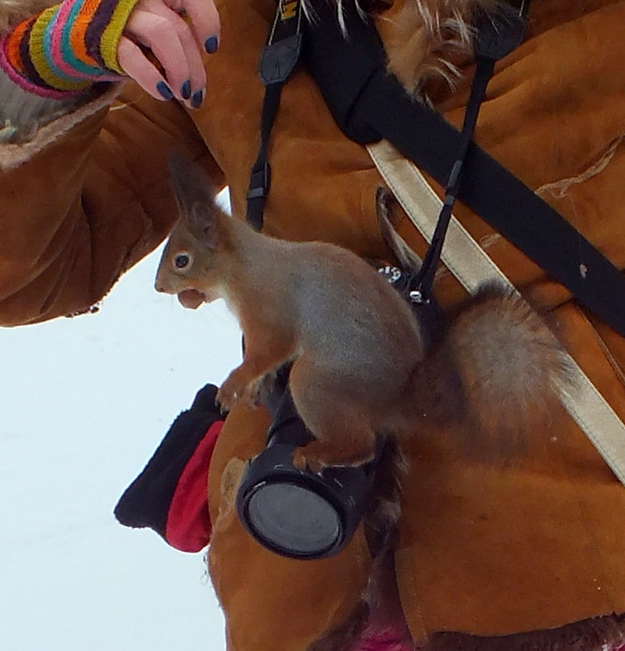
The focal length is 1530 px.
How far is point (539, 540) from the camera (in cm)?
92.3
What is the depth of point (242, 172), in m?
1.013
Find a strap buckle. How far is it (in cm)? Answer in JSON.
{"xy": [259, 181], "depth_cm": 97.2}
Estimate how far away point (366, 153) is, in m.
0.957
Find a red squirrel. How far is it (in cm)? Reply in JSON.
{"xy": [350, 334], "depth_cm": 81.9}
